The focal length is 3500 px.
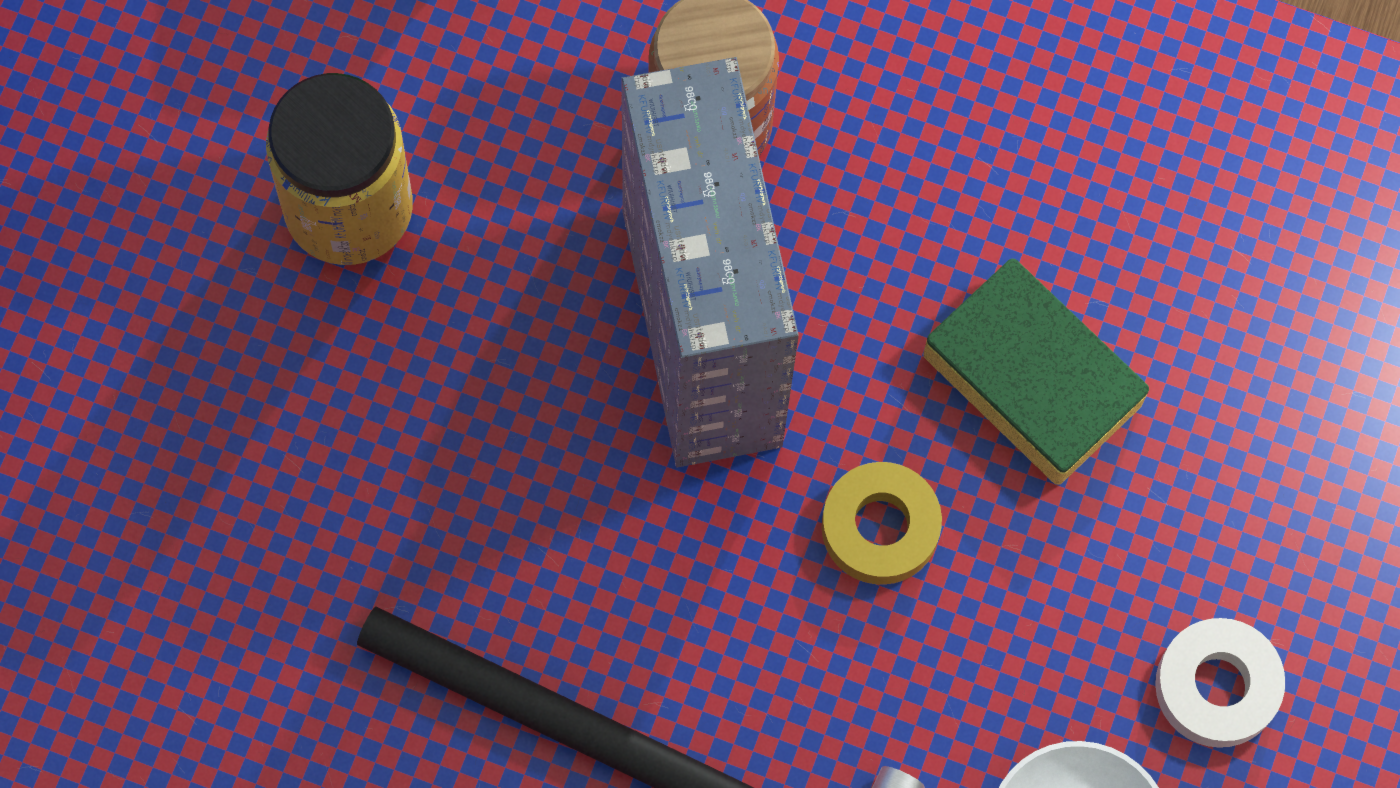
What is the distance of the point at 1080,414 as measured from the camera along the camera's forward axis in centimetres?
203.6

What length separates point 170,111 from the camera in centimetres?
211.7

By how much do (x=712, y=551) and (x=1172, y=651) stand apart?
0.891 ft

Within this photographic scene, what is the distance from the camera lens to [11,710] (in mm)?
2007

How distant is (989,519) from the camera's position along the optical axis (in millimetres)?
2051

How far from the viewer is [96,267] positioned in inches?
82.15

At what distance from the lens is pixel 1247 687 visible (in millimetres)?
2015

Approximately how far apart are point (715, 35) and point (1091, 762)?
46.7 cm

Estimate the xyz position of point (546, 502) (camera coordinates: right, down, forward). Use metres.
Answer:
(-0.090, 0.063, 2.049)

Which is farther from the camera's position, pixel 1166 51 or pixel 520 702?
pixel 1166 51

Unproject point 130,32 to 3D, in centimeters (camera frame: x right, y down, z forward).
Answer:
(-34.6, -22.0, 213.1)

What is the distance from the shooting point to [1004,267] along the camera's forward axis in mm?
2061

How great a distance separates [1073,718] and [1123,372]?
8.02 inches

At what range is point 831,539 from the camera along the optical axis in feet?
6.647

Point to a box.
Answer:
[707,261]

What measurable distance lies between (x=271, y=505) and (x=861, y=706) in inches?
14.29

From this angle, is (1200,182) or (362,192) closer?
(362,192)
